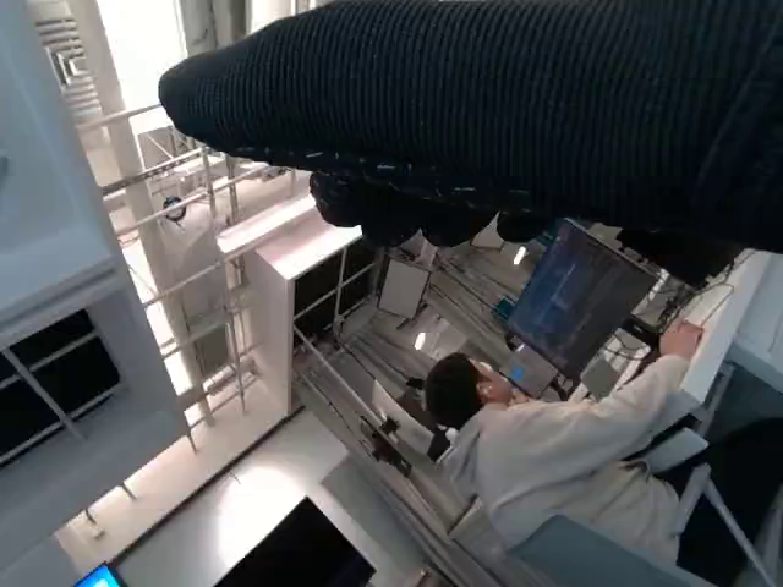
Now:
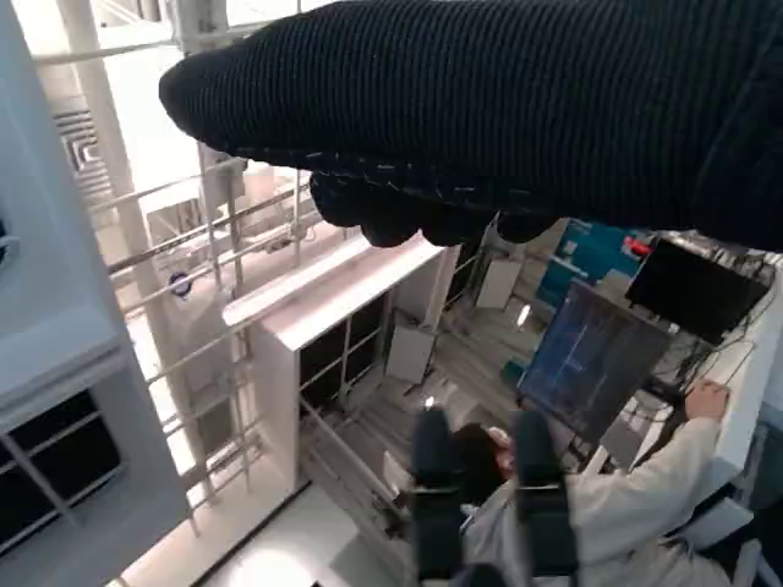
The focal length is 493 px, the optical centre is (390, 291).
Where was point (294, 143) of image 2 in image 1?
on the gripper
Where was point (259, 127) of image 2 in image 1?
on the gripper
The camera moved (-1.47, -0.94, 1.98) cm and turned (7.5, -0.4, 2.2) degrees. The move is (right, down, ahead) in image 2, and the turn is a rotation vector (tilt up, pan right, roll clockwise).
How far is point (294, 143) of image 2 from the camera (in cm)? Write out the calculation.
Same point in image 1: it moves with the camera, so can't triangulate
Estimated depth ≈ 7.6 cm
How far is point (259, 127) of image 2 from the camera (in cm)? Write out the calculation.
Same point in image 1: it moves with the camera, so can't triangulate
Estimated depth ≈ 7.5 cm
